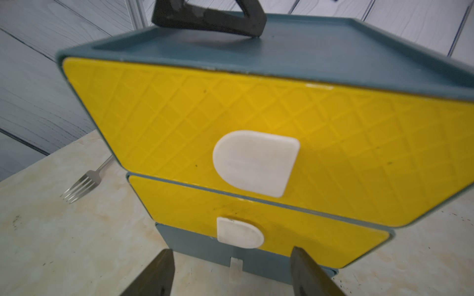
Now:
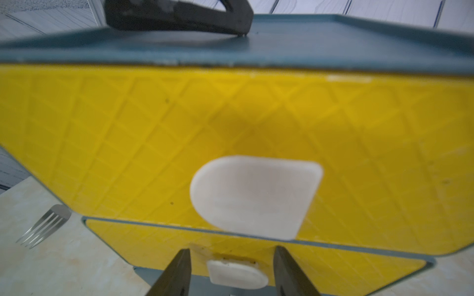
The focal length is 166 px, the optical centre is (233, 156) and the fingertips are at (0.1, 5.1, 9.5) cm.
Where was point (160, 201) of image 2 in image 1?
[188, 163]
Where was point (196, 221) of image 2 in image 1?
[212, 182]
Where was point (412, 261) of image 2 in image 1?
[378, 233]
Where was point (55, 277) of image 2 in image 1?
[89, 228]
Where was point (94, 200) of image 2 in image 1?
[140, 159]
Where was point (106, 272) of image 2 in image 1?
[129, 229]
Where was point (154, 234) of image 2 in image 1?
[179, 193]
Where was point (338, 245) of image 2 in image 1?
[318, 212]
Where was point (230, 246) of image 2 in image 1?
[235, 209]
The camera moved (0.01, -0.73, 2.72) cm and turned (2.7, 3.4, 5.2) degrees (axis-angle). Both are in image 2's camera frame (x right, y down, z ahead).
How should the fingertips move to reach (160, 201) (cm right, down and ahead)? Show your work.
In image 1: (188, 163)
Lens distortion: small, but non-square pixels can throw off triangulation
Depth ≈ 7.6 cm
Right of the camera ≈ -3.4 cm
Down from the camera ≈ 1.9 cm
From the fingertips = (right, down, depth) - fingertips = (-3.4, 1.9, 7.6) - (0.1, 5.1, 9.5) = (-3.5, -3.2, -1.9) cm
Between the fingers? no
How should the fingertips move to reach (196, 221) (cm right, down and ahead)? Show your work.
In image 1: (212, 182)
Lens distortion: small
With the camera's turn undone = (212, 182) rotated by (-2.7, -3.4, -5.2) degrees = (205, 193)
Disparity in y = 193 - 221 = -28 px
Pixels from centre = 193 - 156 = 37 px
Depth = (focal length · move down - pixels from centre · move ahead) / disparity = (166 · (-0.73) - 37 · 2.72) / (-28) = (-121.18 - 100.64) / (-28) = -221.82 / (-28) = 7.9 cm
Right of the camera ≈ -1.8 cm
Down from the camera ≈ 2.9 cm
From the fingertips = (right, down, depth) - fingertips = (-1.8, 2.9, 7.9) - (0.1, 5.1, 9.5) = (-1.9, -2.2, -1.6) cm
Between the fingers? no
